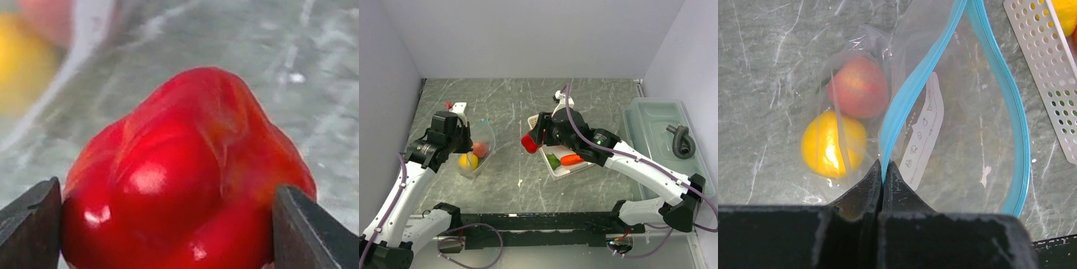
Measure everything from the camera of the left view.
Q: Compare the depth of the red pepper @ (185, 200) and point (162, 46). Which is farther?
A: point (162, 46)
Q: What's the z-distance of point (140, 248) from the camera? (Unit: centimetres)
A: approx. 13.3 centimetres
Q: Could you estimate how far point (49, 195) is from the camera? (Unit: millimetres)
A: approx. 133 millimetres
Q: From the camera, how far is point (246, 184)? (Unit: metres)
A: approx. 0.139 metres
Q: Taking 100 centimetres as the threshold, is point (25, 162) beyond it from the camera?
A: no
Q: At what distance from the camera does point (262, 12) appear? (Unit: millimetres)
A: approx. 412 millimetres
